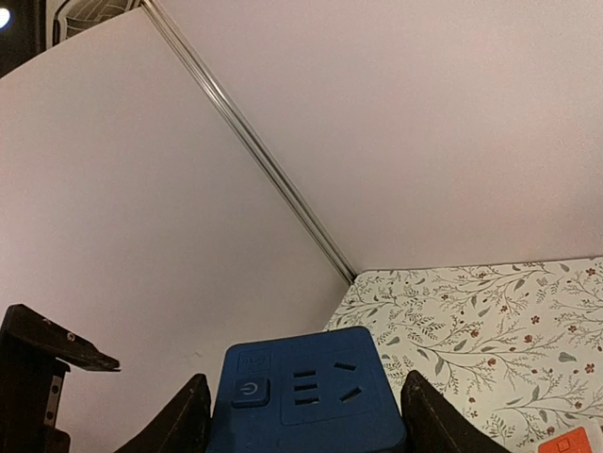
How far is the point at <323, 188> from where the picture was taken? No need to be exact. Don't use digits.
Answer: seven hundred fifty-nine millimetres
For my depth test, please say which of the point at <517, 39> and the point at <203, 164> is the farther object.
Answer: the point at <203, 164>
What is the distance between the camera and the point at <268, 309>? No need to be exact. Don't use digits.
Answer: seven hundred sixty-two millimetres
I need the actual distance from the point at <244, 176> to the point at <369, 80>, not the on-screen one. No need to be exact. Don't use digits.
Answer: three hundred eighty-six millimetres
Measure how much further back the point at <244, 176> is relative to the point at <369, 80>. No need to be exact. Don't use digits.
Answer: two hundred fifty-nine millimetres
